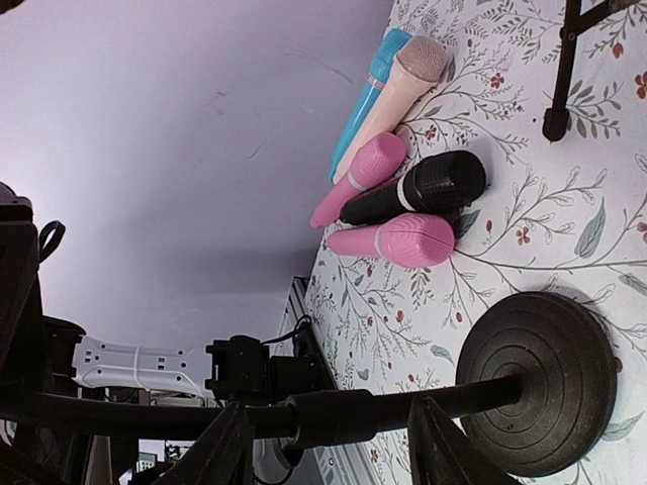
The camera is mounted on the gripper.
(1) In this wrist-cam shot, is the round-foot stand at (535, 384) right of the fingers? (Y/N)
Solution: Y
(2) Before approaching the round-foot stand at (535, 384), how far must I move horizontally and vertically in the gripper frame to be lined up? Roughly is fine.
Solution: 11 cm right / 5 cm down
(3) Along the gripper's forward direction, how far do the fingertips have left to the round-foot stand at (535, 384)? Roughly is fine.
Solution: 4 cm
